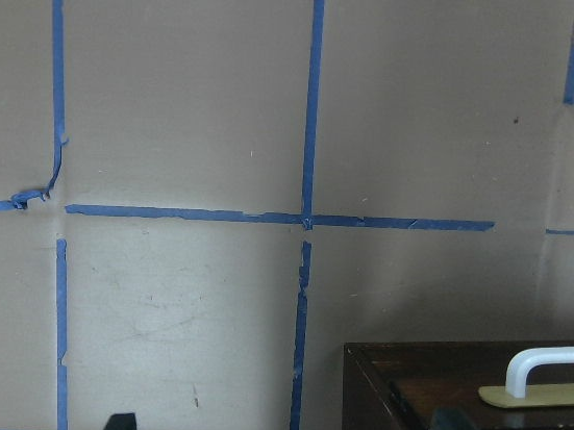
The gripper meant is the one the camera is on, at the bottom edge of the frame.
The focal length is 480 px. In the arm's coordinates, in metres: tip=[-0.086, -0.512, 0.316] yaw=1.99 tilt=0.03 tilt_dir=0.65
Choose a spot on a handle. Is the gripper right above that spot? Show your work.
Handle: pixel (530, 358)
Going straight down, the gripper lands at: (254, 266)
Error right in the picture ≈ 0.188 m
Error up in the picture ≈ -0.043 m
Picture right, in the arm's axes = (cos(yaw), sin(yaw)) = (cos(1.99), sin(1.99)) = (-0.407, 0.913)
Picture up, in the arm's axes = (-sin(yaw), cos(yaw)) = (-0.913, -0.407)
Move = error right · picture right + error up · picture up = 0.188 · (-0.407, 0.913) + (-0.043) · (-0.913, -0.407) = (-0.037, 0.189) m
New position = tip + move = (-0.086, -0.512) + (-0.037, 0.189) = (-0.123, -0.323) m
Length of the move = √((-0.037)² + 0.189²) = 0.193 m
Lined up (within 0.02 m)? 0.193 ≥ 0.02, so no
